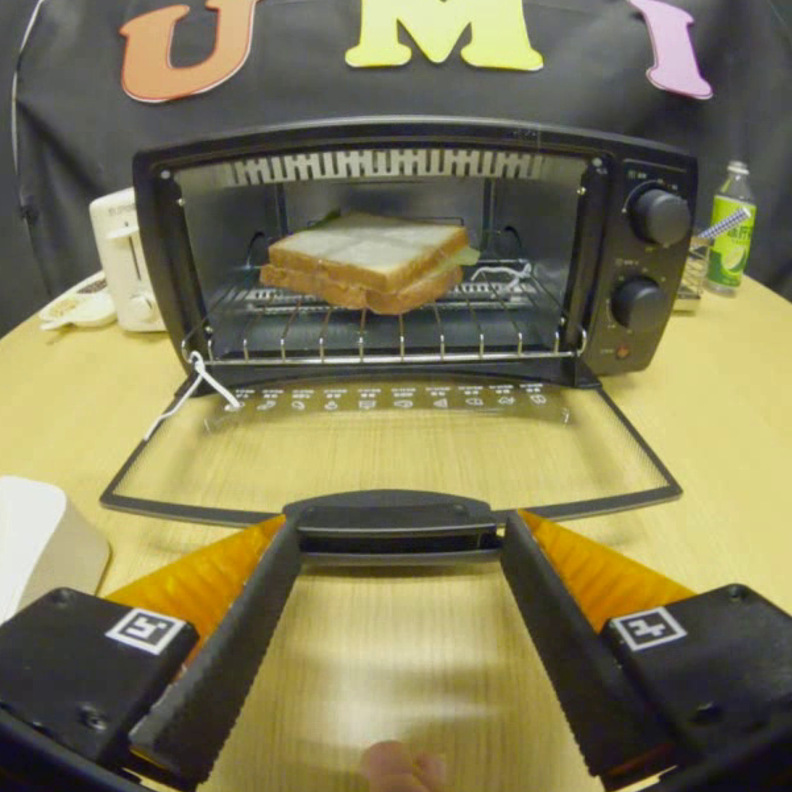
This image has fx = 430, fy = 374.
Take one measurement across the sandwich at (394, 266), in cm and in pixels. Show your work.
Real size: about 12.3 cm
Edge pixels: (268, 252), (463, 274)
Apparent size = sqrt((463 - 268)^2 + (274 - 252)^2) = 196 px
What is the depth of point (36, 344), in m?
0.350
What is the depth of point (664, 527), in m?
0.169
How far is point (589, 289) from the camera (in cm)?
23.6
